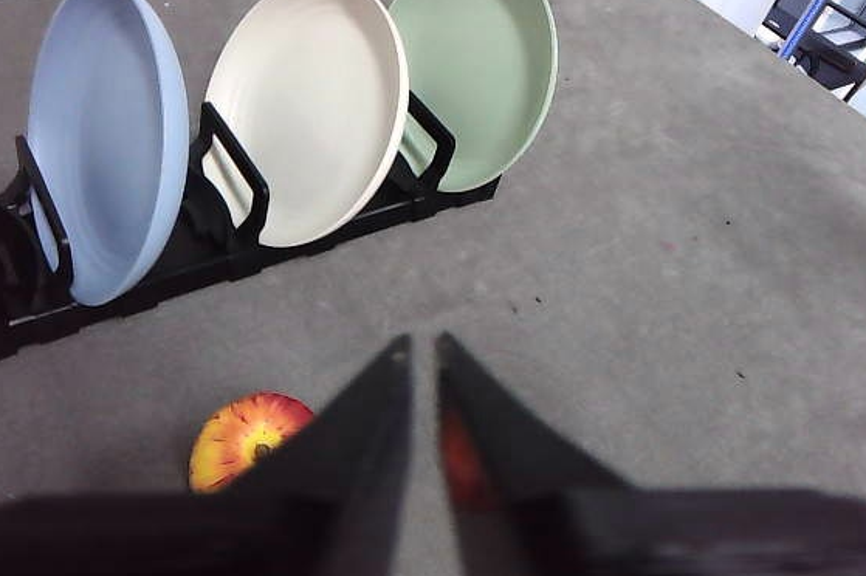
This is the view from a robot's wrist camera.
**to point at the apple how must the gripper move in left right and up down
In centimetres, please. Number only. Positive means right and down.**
(-9.2, 16.4)

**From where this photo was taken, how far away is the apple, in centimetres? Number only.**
36.2

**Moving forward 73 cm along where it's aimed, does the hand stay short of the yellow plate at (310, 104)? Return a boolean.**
false

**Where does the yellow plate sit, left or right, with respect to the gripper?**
left

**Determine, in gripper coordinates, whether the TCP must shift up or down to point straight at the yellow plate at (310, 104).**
down

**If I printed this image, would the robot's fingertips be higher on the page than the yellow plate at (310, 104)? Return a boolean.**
false

